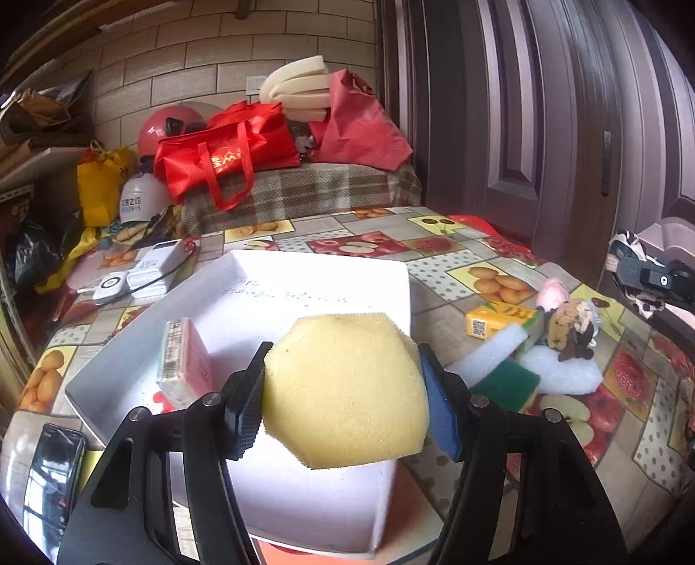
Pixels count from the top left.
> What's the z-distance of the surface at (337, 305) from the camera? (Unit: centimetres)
That's 31 centimetres.
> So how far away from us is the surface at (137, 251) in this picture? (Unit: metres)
Maybe 0.48 metres.
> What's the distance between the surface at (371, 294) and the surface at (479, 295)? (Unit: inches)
approx 6 inches
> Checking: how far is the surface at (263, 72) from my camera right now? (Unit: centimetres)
The camera is 77 centimetres from the surface at (263, 72).
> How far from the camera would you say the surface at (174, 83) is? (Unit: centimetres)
That's 65 centimetres.
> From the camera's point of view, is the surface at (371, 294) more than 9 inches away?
Yes.
